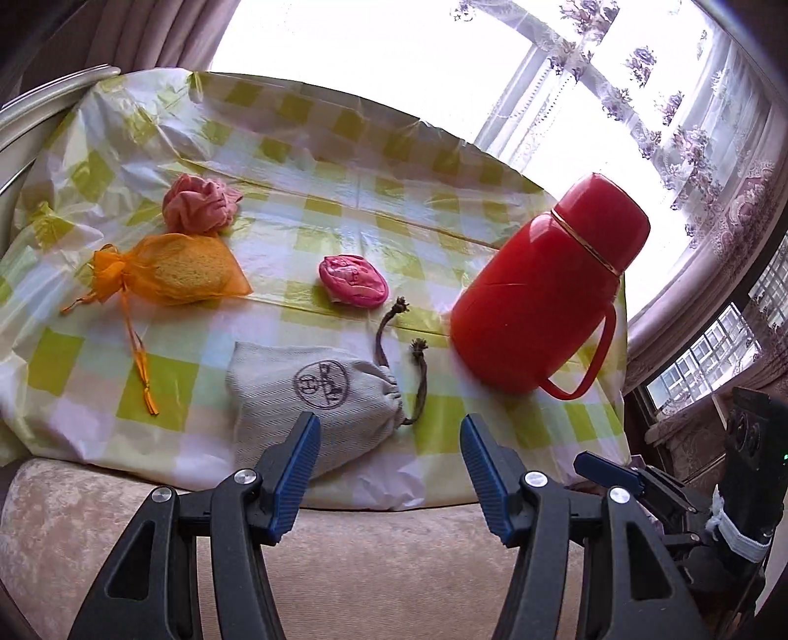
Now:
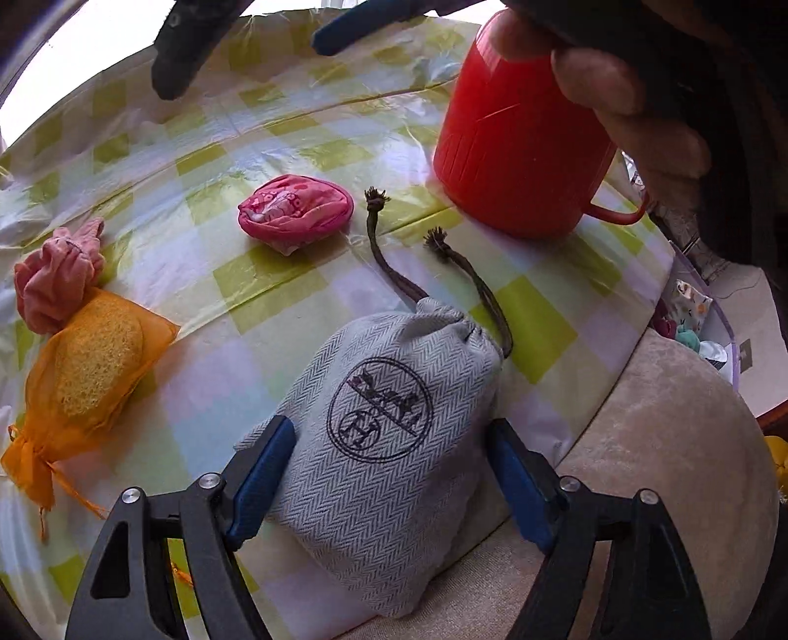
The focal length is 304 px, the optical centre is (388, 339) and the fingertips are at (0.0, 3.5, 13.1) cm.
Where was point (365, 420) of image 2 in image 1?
[313, 382]
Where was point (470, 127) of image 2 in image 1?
[490, 286]
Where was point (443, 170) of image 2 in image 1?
[455, 310]
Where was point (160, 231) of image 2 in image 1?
[272, 233]
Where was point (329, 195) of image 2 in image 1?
[376, 285]
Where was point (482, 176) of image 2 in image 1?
[473, 324]
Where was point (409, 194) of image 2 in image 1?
[425, 314]
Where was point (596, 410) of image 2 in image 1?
[455, 503]
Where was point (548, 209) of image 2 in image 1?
[505, 366]
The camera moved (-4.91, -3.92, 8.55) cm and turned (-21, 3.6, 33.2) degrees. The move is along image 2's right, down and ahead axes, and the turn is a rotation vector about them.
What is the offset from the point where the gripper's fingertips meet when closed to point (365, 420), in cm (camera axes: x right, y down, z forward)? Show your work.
Match in image 1: (313, 382)
Lens distortion: small
Without the rotation = (313, 382) rotated by (21, -3.6, -33.2) degrees = (299, 316)
Disparity in y = 316 − 420 = -104 px
Pixels from centre = 316 − 339 = -23 px
Depth = (focal length × move down − pixels from centre × move ahead) ÷ disparity = (304 × (-3.92) − (-23) × 8.55) ÷ (-104) = (-1191.68 − (-196.65)) ÷ (-104) = -995.03 ÷ (-104) = 9.6 cm
Right of the camera = (x − centre x) × depth ÷ focal length = (365 − 388) × 9.6 ÷ 304 = -0.7 cm
Down from the camera = (y − centre y) × depth ÷ focal length = (420 − 339) × 9.6 ÷ 304 = 2.6 cm
From the fingertips = (right, down, depth) − fingertips = (-0.7, 2.6, 9.6) − (0.0, 3.5, 13.1) = (-0.7, -0.9, -3.5) cm
Between the fingers? maybe
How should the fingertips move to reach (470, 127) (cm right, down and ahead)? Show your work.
Match in image 1: (490, 286)
Lens distortion: too large to triangulate
Depth by eye ≈ 16.0 cm
Right of the camera ≈ 5.4 cm
Down from the camera ≈ -14.0 cm
From the fingertips = (right, down, depth) − fingertips = (5.4, -14.0, 16.0) − (0.0, 3.5, 13.1) = (5.4, -17.5, 2.9) cm
Between the fingers? no
